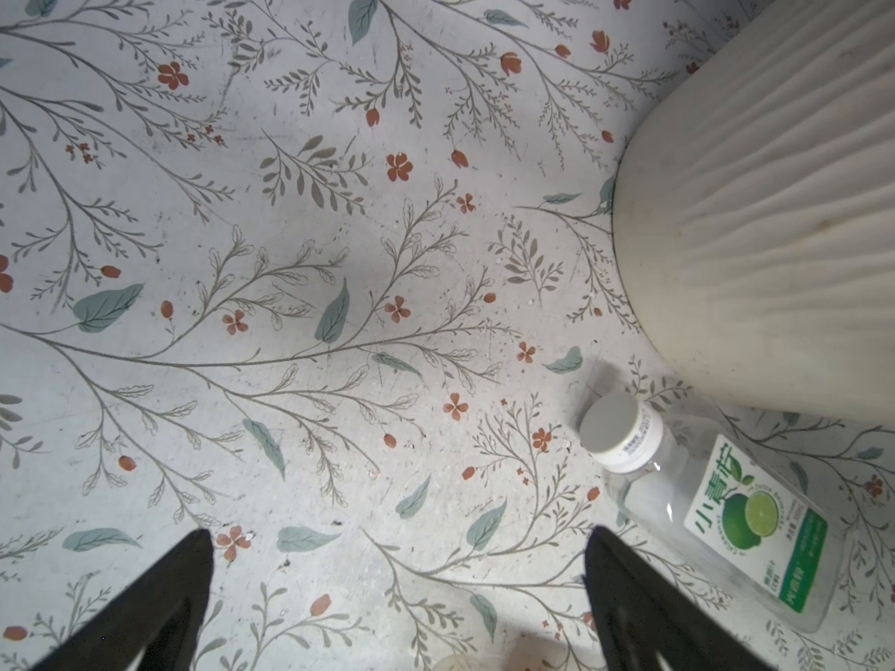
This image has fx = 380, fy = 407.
<question>Left/right offset of the pale-labelled tea bottle located at (693, 487) with respect to the end effector? Answer in millimetres.</question>
<answer>Right by 157 millimetres</answer>
<question>the floral table cover located at (241, 294) relative to the jaws, all three axes please
Answer in millimetres.</question>
<answer>Left by 79 millimetres; up by 17 millimetres; forward by 126 millimetres</answer>
<question>Range to the pale-labelled tea bottle located at (693, 487)? Answer in millimetres.</question>
<answer>197 millimetres</answer>
